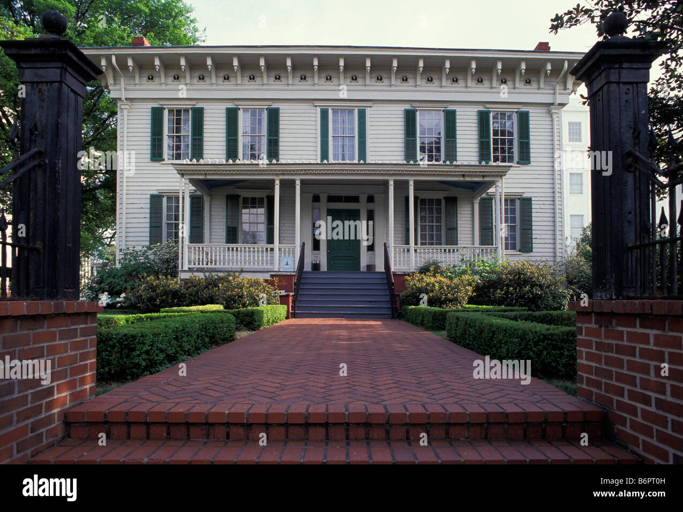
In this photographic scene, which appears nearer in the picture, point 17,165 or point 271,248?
point 17,165

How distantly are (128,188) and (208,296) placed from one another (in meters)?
7.38

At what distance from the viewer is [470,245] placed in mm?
13943

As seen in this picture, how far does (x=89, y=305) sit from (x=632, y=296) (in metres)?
3.87

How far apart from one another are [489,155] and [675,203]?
1361 centimetres

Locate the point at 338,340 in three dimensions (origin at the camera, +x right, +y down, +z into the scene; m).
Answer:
(-0.04, 1.41, 6.86)

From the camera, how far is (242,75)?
50.0 feet

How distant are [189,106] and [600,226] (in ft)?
49.7

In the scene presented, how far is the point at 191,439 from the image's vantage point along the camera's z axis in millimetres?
2805

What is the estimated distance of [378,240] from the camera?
49.6 ft

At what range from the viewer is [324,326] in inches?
359

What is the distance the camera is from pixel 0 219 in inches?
98.3

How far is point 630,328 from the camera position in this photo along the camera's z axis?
8.56 feet

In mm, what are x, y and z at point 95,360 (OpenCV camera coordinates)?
(-1936, 820, 3266)

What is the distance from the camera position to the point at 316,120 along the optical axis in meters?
15.2

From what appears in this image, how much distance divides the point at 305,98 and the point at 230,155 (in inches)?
135

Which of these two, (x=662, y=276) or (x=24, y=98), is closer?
(x=662, y=276)

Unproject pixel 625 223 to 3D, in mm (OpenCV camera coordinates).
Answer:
(1949, -223, 2824)

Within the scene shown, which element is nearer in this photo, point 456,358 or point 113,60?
point 456,358

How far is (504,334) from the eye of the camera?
16.1 feet

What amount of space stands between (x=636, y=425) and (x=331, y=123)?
46.5ft
